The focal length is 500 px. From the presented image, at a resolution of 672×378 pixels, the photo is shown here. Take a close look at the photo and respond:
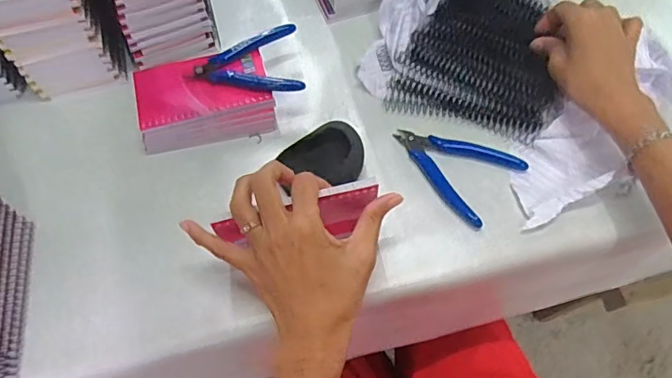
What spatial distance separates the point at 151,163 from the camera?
48.2cm

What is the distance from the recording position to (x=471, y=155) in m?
0.481

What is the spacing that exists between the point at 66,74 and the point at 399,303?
15.92 inches

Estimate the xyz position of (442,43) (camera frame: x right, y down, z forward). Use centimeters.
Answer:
(11.2, -15.3, 53.9)

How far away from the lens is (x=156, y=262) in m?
0.430

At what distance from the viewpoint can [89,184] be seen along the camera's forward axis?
470 mm

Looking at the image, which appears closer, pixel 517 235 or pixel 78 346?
pixel 78 346

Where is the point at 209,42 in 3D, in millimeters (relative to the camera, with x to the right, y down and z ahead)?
(-141, -161, 553)

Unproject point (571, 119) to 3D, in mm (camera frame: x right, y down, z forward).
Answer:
(219, -65, 474)

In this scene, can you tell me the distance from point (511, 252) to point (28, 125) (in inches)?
19.15

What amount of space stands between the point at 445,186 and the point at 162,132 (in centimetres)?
27.0

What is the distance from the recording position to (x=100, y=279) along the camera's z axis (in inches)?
16.57

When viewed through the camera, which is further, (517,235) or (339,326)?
(517,235)

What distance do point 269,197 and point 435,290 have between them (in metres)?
0.174

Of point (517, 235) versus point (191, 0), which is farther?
point (191, 0)

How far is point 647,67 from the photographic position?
1.592 feet

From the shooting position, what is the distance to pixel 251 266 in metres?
0.361

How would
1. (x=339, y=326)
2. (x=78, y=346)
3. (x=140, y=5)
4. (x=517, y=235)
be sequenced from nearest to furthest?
1. (x=339, y=326)
2. (x=78, y=346)
3. (x=517, y=235)
4. (x=140, y=5)

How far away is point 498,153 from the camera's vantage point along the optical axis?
0.479m

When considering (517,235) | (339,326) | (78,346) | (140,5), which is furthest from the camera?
(140,5)

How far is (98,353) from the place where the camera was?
1.292ft

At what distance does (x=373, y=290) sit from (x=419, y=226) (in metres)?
0.074

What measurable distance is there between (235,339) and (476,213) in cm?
23.6
